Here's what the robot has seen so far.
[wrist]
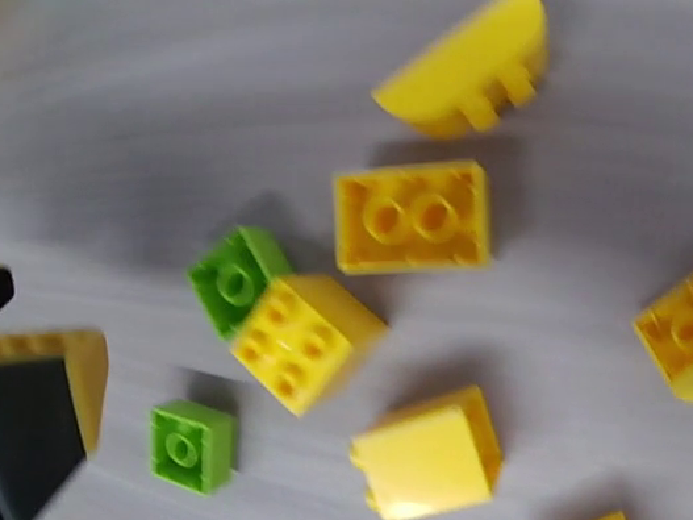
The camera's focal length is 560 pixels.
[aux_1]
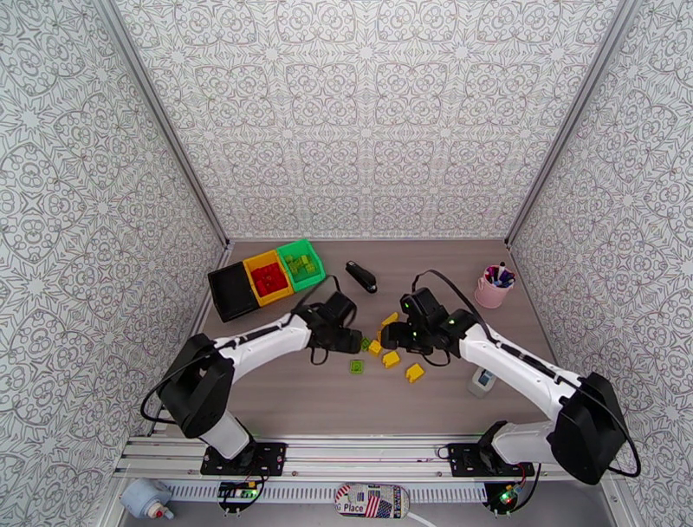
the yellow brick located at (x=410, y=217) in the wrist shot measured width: 32mm
